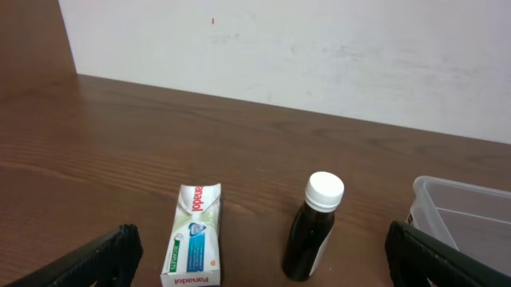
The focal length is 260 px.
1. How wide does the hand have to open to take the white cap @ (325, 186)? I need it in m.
0.029 metres or so.
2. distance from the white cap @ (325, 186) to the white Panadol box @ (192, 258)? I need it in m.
Roughly 0.135 metres in a straight line.
